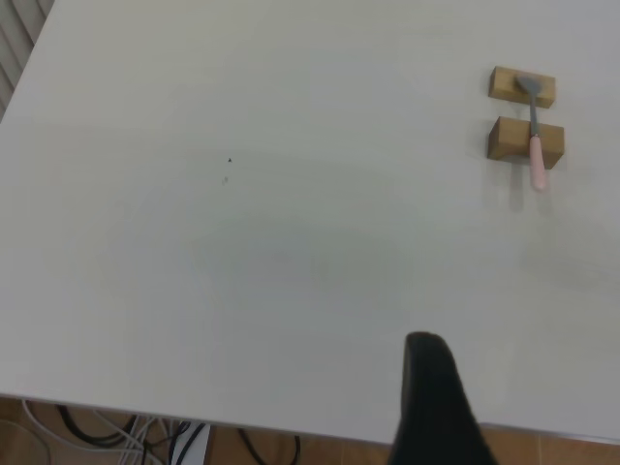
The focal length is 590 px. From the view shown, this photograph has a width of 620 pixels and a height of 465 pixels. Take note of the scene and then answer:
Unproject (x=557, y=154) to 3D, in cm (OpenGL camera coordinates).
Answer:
(21.3, 7.5, -52.9)

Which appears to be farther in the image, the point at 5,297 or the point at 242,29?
the point at 242,29

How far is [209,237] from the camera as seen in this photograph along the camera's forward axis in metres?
0.492

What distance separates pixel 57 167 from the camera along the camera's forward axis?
0.513m

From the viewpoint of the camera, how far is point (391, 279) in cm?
48.7

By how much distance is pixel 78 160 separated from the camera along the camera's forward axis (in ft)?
1.697

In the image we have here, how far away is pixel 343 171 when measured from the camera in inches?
20.88

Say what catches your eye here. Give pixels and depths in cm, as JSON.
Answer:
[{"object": "spoon", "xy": [533, 145], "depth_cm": 52.0}]

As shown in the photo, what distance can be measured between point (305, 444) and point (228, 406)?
86.2 centimetres

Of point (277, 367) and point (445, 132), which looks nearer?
point (277, 367)

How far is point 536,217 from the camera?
52.3 cm

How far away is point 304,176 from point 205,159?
0.089m

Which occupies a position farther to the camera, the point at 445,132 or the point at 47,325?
the point at 445,132

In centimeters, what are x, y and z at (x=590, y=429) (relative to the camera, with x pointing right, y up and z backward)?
(20.3, -14.1, -44.4)

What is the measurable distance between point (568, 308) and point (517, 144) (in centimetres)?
14.8

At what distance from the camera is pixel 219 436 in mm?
1243

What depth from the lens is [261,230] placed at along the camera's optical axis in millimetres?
499

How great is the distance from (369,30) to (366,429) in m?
0.394
